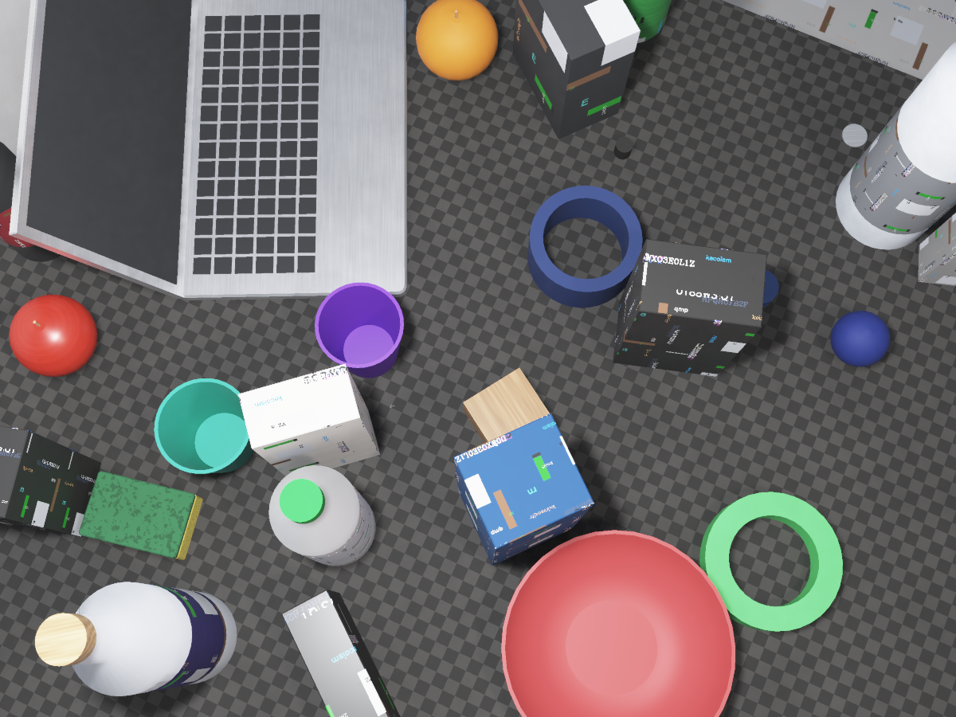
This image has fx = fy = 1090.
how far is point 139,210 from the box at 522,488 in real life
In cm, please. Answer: 43.5 cm
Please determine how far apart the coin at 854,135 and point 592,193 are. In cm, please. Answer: 27.2 cm
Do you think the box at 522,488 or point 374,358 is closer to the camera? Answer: The box at 522,488
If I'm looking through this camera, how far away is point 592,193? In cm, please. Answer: 97.4 cm
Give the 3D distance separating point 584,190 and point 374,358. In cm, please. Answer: 24.1 cm
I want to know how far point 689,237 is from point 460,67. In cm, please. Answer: 26.4 cm
